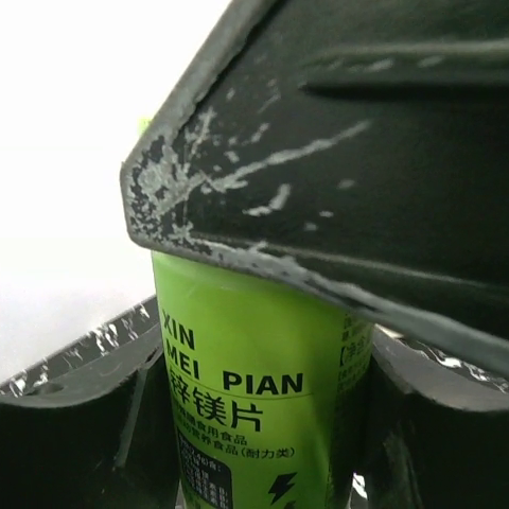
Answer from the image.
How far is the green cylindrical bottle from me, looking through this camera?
80 millimetres
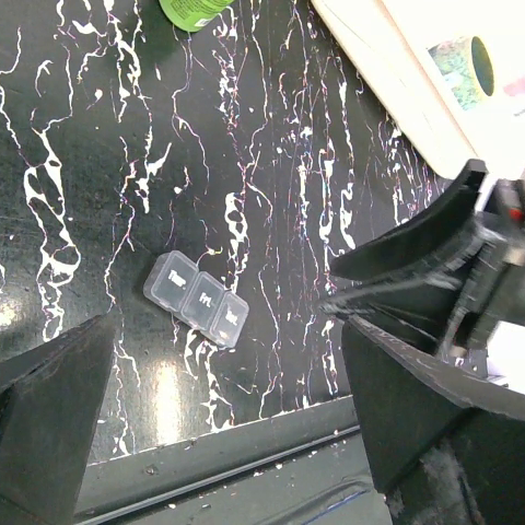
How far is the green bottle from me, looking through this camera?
347 millimetres
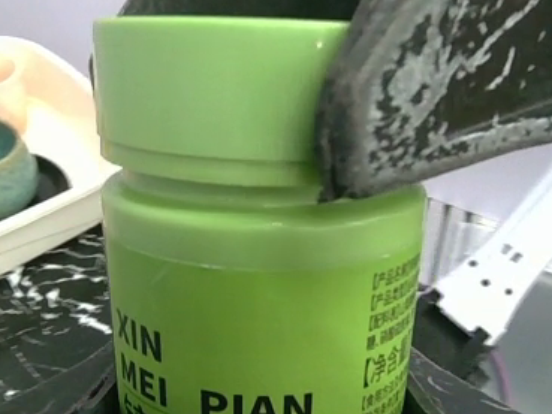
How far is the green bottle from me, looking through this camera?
73 millimetres
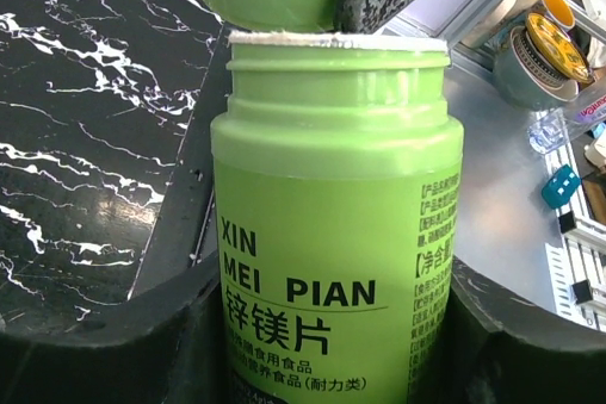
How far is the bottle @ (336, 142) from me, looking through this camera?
69 millimetres
